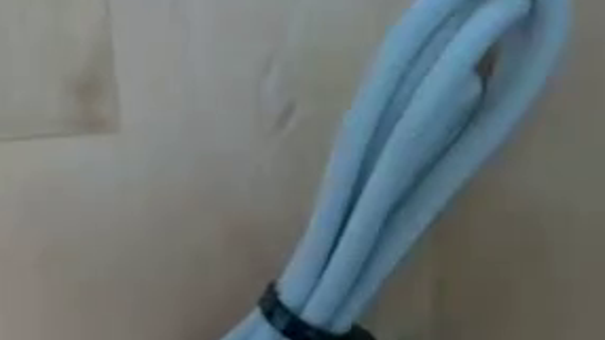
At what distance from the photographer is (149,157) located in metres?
0.102

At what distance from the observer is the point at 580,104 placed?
101 mm

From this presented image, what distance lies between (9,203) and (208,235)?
1.26 inches

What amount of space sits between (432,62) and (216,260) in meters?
0.042

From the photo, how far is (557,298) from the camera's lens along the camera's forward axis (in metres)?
0.104

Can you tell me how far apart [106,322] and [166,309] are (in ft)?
0.033

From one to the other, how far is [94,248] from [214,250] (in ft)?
0.063

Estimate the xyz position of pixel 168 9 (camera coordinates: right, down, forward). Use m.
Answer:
(-0.019, -0.023, 0.100)

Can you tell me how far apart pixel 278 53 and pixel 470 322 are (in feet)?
0.160

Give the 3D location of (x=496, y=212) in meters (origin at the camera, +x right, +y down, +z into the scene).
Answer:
(0.028, 0.006, 0.103)

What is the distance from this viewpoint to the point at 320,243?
97 millimetres

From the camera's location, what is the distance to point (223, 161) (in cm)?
10.2

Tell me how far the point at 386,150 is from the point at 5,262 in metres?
0.062

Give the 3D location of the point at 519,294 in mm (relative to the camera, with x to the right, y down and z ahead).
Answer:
(32, 19, 104)

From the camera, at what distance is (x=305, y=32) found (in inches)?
3.94

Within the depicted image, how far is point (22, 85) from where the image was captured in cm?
10.2

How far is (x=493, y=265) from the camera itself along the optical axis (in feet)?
0.339

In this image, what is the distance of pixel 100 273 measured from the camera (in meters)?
0.104
